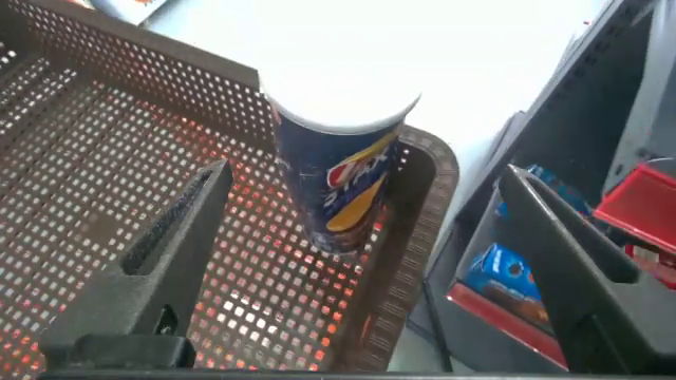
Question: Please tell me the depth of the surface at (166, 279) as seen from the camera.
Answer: 82 mm

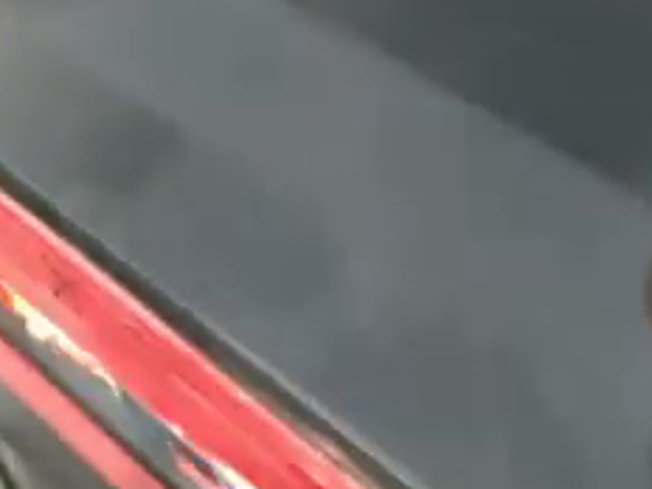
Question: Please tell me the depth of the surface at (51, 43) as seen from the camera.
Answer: 390 mm

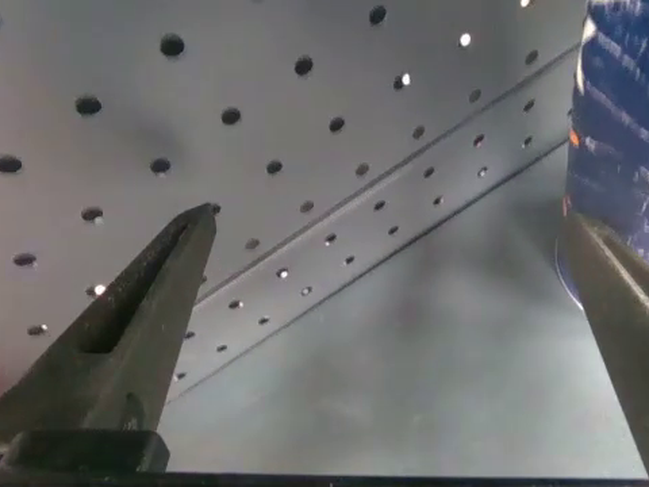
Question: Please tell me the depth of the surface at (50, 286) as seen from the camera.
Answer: 150 mm

